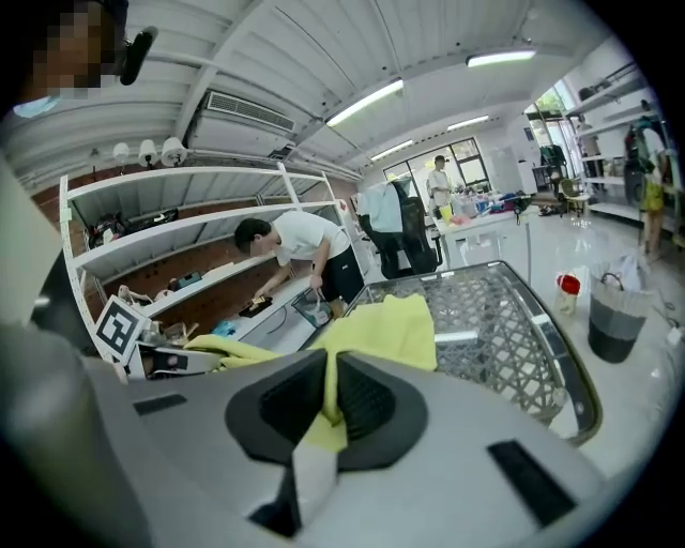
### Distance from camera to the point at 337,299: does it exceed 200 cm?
no

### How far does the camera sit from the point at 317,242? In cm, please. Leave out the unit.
106.4

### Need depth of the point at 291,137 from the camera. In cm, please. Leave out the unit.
227.0

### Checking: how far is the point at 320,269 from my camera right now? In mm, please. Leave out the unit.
1101

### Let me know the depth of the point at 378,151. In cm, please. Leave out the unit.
366.3

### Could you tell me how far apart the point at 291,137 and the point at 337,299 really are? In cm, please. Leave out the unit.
284.7

